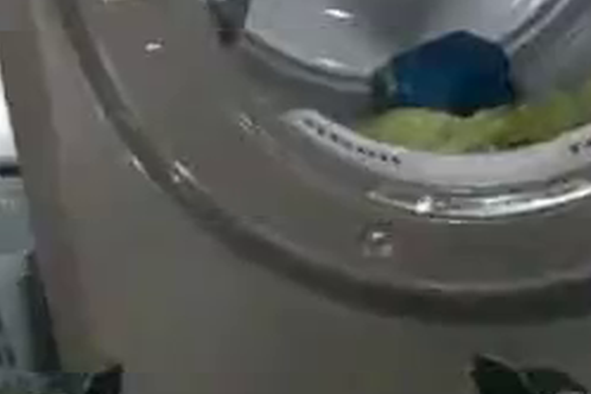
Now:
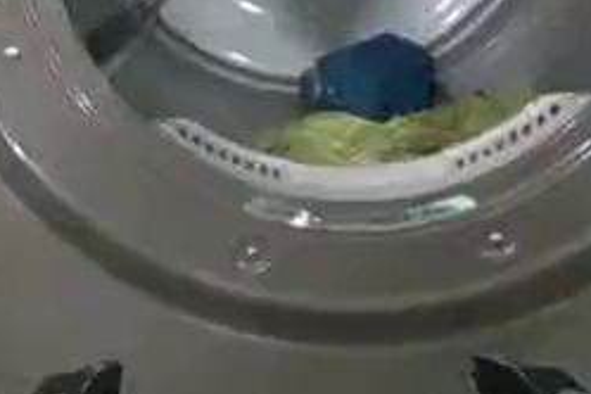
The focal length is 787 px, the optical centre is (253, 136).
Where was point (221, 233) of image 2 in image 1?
[349, 220]
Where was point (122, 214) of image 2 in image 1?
[254, 201]
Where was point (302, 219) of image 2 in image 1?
[425, 205]
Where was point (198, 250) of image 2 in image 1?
[326, 235]
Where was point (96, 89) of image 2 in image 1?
[233, 82]
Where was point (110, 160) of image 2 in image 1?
[244, 149]
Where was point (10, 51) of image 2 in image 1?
[152, 46]
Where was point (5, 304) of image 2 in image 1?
[140, 289]
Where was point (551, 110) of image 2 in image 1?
out of view
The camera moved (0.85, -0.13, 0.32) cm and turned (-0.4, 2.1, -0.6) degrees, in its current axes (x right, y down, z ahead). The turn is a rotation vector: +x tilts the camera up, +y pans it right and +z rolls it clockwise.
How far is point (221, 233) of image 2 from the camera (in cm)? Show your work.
In image 1: (349, 220)
Lens distortion: small
Corrected for the turn = (349, 220) rotated by (0.4, -2.1, 0.6) degrees = (319, 215)
Shift in x = 319 - 221 = 98 px
Pixels from centre = 319 - 253 = 66 px
Depth = (focal length · move right - pixels from centre · move ahead) / shift = (787 · 0.85 - 66 · 0.32) / 98 = (668.95 - 21.12) / 98 = 647.83 / 98 = 6.6 cm
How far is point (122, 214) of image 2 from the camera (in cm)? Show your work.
In image 1: (254, 201)
Lens distortion: small
Corrected for the turn = (254, 201) rotated by (0.4, -2.1, 0.6) degrees = (224, 195)
Shift in x = 224 - 122 = 102 px
Pixels from centre = 224 - 253 = -29 px
Depth = (focal length · move right - pixels from centre · move ahead) / shift = (787 · 0.85 - (-29) · 0.32) / 102 = (668.95 - (-9.28)) / 102 = 678.23 / 102 = 6.6 cm
